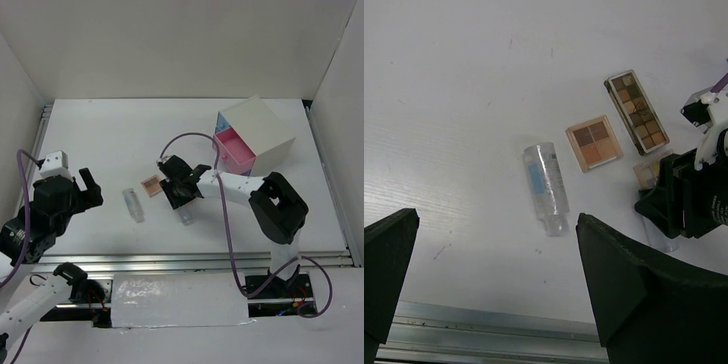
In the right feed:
With respect to the gripper tips, the lateral displacement of the metal rail at pixel [493, 337] is 1.1 cm to the left.
Taken left-right from the claw, the blue label at pixel [535, 176] is located 4.1 cm to the right.
Moving straight along its axis, the tool tip reaches the level of the blue label at pixel [535, 176] after 16.9 cm.
